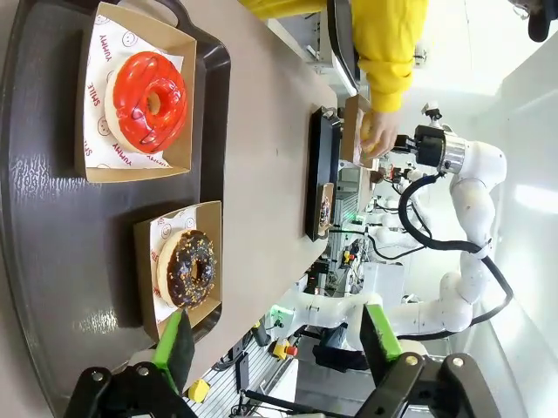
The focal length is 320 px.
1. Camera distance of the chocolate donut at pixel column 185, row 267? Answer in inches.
approximately 12.9 inches
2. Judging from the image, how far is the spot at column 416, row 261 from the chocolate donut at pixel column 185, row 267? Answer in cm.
approximately 431.4 centimeters
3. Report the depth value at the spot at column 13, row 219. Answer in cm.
approximately 17.2 centimeters
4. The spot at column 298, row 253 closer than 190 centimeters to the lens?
yes
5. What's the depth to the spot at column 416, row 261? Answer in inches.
approximately 160.9 inches
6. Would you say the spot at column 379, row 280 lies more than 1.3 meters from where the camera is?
yes
